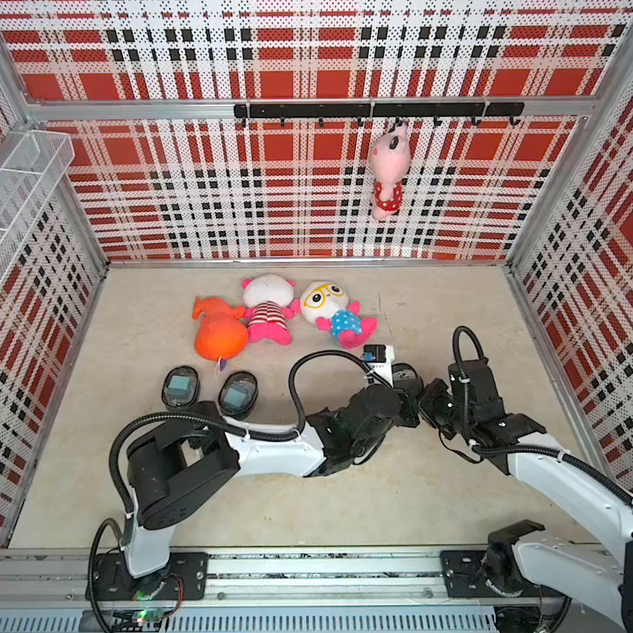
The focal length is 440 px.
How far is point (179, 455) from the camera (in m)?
0.51
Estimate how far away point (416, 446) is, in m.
0.90
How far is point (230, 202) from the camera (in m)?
1.14
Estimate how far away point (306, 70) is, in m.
0.87
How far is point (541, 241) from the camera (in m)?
1.16
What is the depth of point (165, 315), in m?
1.12
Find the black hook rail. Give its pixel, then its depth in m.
(281, 111), 0.901 m
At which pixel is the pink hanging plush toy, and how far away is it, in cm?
(388, 157), 91.9 cm
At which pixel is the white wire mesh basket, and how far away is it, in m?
(16, 192), 0.838 m
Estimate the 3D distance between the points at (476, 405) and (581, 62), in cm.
72.4
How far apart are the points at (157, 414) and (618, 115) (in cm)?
104.0
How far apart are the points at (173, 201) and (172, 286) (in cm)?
23.0
